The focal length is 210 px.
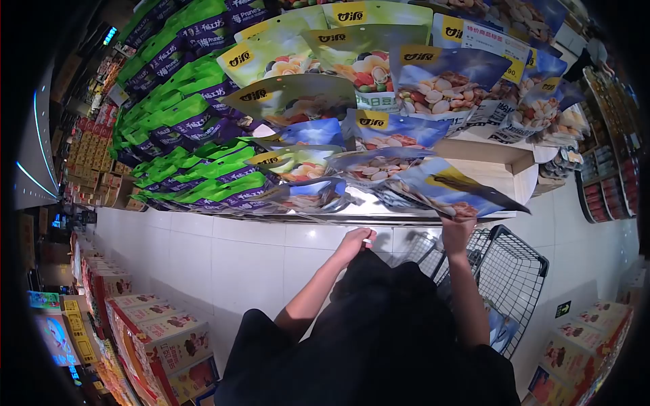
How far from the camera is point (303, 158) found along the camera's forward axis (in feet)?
1.475

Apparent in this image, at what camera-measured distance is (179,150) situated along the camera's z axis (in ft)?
1.778

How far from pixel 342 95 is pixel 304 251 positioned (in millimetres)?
1276

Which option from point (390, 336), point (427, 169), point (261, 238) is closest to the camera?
point (427, 169)

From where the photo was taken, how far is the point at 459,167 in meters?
0.542

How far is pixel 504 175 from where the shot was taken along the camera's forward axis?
542 millimetres

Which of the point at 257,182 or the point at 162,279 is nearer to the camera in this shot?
the point at 257,182

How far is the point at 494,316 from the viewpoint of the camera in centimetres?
51.2

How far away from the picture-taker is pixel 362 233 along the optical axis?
52.0 cm

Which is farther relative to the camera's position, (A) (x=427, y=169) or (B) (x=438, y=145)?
(B) (x=438, y=145)

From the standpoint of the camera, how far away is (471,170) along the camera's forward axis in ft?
1.789

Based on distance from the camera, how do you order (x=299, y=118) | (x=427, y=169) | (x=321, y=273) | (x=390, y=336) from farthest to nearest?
(x=321, y=273) > (x=299, y=118) > (x=390, y=336) > (x=427, y=169)

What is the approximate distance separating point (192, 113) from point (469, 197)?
579 millimetres

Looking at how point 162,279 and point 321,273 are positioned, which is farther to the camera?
point 162,279

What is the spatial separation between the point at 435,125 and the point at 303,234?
4.091 feet

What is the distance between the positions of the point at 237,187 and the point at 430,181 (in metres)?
0.422

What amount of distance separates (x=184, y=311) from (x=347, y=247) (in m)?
2.040

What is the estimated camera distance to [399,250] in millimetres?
1305

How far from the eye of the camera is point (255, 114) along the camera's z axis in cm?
35.3

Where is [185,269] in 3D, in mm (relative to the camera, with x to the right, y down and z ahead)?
(-1450, 607, 1579)

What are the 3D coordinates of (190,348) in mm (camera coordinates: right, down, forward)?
(-1176, 1150, 1088)

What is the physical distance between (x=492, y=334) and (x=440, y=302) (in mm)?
470

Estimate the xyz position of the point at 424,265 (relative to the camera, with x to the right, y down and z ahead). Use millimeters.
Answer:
(590, 387, 1247)
